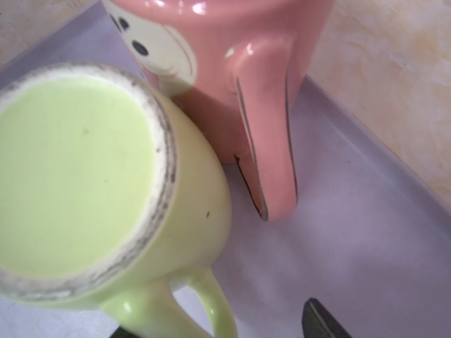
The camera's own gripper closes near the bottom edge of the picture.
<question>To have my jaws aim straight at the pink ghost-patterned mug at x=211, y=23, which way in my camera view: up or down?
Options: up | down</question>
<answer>up</answer>
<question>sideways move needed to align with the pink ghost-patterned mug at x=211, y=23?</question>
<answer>0.5 centimetres left</answer>
